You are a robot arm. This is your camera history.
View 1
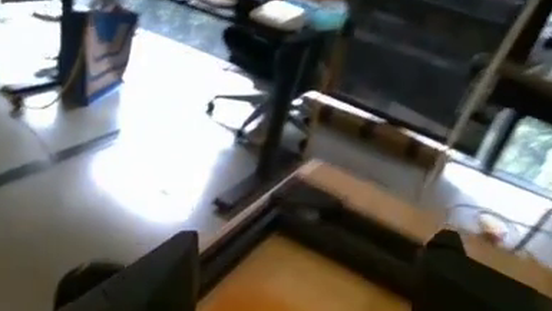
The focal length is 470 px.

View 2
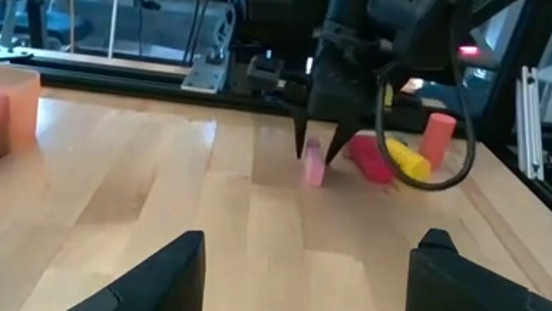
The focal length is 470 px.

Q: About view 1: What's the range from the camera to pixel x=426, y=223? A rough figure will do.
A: 0.5 m
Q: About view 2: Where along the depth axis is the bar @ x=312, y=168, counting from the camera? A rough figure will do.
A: 0.5 m
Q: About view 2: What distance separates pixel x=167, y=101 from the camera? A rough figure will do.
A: 0.6 m
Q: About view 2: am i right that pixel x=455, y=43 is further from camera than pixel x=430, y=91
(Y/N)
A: N
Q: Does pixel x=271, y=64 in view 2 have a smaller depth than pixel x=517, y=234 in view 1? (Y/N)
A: Y
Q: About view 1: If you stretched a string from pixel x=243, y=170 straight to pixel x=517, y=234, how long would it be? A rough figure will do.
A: 1.4 m
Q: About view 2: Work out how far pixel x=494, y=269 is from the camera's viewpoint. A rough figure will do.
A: 0.4 m
